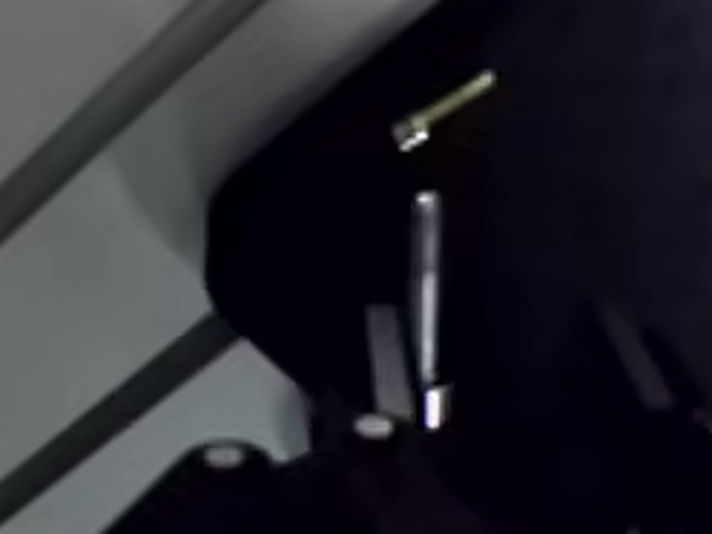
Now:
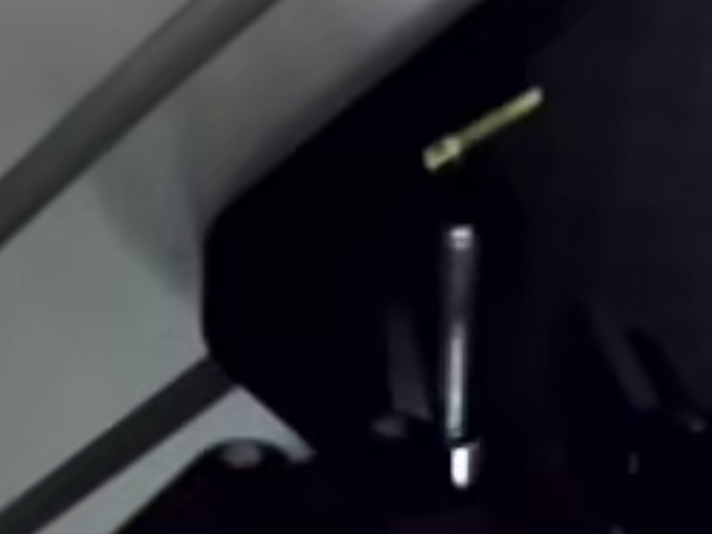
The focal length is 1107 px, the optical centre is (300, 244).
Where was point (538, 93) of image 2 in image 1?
[490, 75]
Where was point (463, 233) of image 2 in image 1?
[429, 198]
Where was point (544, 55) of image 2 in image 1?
[493, 41]
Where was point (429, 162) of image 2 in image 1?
[400, 139]
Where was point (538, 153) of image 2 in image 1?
[495, 129]
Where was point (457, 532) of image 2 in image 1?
on the gripper
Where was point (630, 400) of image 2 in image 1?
on the gripper
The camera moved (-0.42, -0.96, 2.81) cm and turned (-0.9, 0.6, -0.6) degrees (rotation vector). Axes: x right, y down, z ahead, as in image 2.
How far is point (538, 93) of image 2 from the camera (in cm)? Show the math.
Match in image 1: (490, 75)
Lens distortion: small
Corrected for the turn = (490, 75) rotated by (0.9, -0.6, 0.6) degrees = (480, 59)
Disparity in x = 480 - 538 = -58 px
Pixels from centre = 480 - 300 = 180 px
Depth = (focal length · move right - pixels from centre · move ahead) / disparity = (1107 · (-0.42) - 180 · 2.81) / (-58) = (-464.94 - 505.8) / (-58) = -970.74 / (-58) = 16.7 cm
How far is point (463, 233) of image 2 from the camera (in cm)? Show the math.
Match in image 1: (429, 198)
Lens distortion: small
Corrected for the turn = (429, 198) rotated by (0.9, -0.6, 0.6) degrees = (418, 182)
Disparity in y = 182 - 233 = -51 px
Pixels from centre = 182 - 244 = -62 px
Depth = (focal length · move down - pixels from centre · move ahead) / disparity = (1107 · (-0.96) - (-62) · 2.81) / (-51) = (-1062.72 - (-174.22)) / (-51) = -888.5 / (-51) = 17.4 cm
